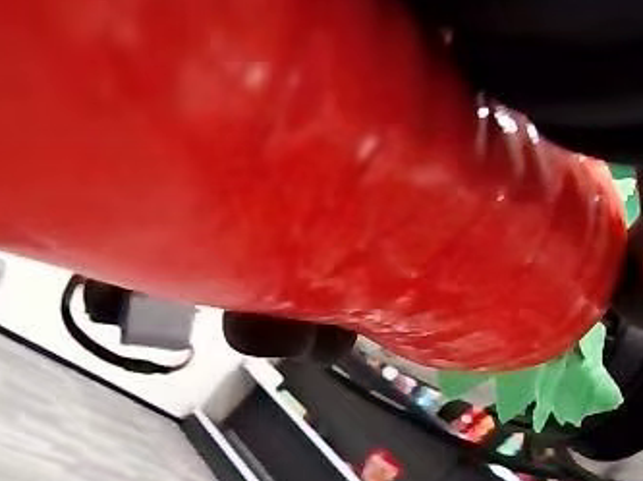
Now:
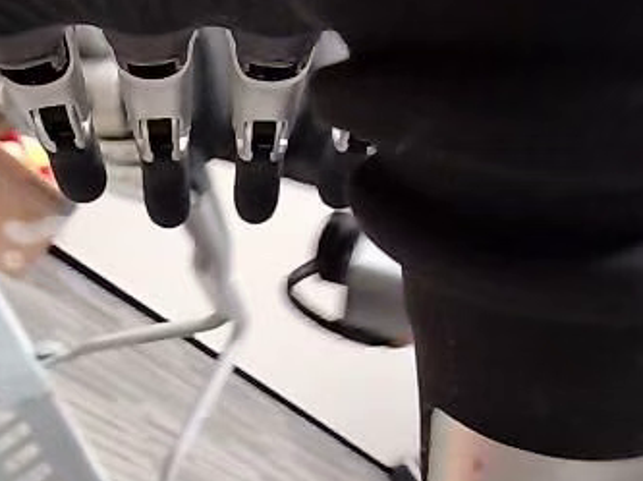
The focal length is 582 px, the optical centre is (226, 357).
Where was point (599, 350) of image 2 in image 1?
moved
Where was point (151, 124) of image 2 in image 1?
moved
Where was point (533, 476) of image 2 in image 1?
moved
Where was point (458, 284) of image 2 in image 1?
moved
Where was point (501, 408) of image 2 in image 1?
moved
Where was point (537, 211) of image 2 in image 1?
moved
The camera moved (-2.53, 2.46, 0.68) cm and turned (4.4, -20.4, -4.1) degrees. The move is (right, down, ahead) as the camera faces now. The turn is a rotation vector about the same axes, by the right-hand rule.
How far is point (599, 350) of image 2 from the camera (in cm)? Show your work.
Same point in image 1: it moved, so can't triangulate
Estimated depth ≈ 8.8 cm
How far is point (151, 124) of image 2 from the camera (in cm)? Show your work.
Same point in image 1: it moved, so can't triangulate
Estimated depth ≈ 17.8 cm
